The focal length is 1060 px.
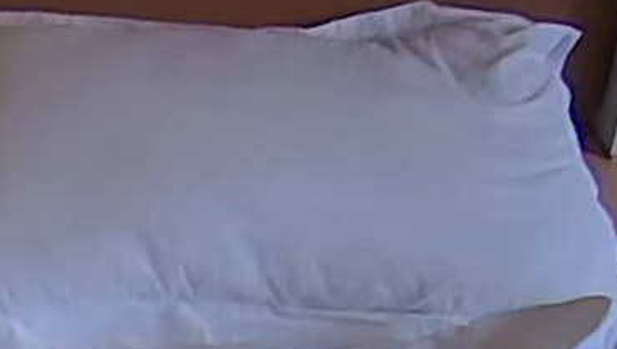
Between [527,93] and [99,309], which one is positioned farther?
[527,93]

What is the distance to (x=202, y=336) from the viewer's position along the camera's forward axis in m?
1.06

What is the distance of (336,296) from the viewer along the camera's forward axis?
1.07 m

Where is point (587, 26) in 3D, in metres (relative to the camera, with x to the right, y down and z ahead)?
(0.327, -0.177, 1.311)

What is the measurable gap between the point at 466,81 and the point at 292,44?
0.20m

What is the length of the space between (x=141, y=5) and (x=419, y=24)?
327mm

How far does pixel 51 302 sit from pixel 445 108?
0.46m

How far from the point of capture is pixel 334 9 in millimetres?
1221

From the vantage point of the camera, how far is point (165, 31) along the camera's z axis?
4.004 ft

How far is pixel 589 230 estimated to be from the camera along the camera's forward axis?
3.840ft

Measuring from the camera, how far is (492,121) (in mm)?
1145

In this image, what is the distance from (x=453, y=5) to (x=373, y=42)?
10.8cm

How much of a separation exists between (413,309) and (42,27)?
1.732ft

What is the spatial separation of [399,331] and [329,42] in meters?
0.35

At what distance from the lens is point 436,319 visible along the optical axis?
107.5 centimetres

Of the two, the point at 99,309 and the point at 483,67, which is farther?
the point at 483,67

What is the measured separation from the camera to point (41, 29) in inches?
47.78

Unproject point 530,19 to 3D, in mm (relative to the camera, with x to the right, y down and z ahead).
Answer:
(253, -180, 1264)

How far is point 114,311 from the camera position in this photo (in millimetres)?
1021

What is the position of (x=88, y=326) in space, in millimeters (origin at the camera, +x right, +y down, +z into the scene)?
(-214, 148, 1026)
